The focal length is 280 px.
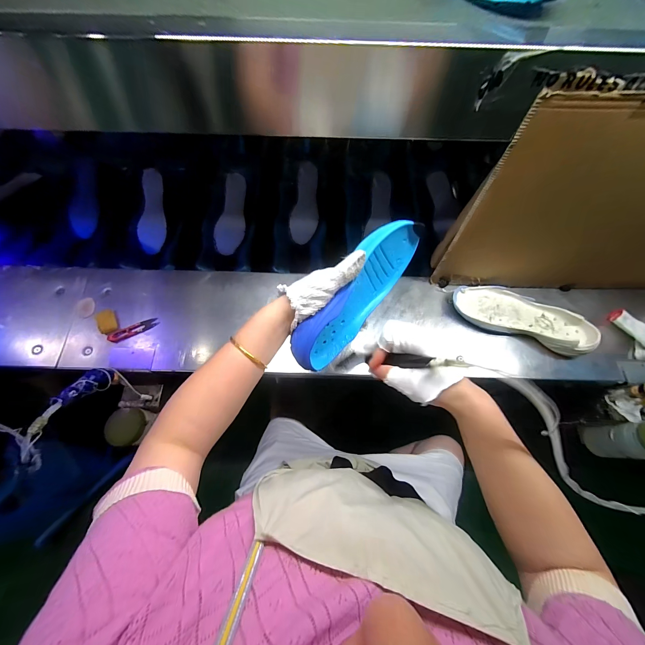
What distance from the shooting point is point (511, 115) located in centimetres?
33.2

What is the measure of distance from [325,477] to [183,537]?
0.135m

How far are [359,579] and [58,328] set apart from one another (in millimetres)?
750

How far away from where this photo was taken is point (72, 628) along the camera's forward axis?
14.8 cm

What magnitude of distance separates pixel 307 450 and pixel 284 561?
40.6cm

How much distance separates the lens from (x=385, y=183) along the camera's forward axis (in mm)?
750

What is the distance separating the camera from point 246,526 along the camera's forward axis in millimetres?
239

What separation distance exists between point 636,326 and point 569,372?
174mm

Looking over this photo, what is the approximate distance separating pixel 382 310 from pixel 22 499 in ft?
3.897

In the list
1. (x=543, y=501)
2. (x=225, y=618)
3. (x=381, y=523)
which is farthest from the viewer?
(x=543, y=501)

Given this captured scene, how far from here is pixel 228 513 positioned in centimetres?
24.8

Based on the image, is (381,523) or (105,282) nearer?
(381,523)

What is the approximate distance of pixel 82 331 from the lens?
611 millimetres

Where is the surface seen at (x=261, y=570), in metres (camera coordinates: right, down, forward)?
(-0.043, 0.177, 0.201)

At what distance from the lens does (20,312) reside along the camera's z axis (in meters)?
0.632

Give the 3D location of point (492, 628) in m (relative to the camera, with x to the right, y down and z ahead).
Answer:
(0.114, 0.205, 0.188)

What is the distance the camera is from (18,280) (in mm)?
655

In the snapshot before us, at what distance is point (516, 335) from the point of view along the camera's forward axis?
608 mm

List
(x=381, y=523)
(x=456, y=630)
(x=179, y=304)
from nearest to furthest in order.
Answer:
(x=456, y=630) → (x=381, y=523) → (x=179, y=304)

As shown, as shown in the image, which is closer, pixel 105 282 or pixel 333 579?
pixel 333 579

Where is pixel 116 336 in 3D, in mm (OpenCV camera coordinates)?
(-442, 31, 603)

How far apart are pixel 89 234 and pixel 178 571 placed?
88.6cm

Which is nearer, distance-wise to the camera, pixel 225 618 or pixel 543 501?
pixel 225 618
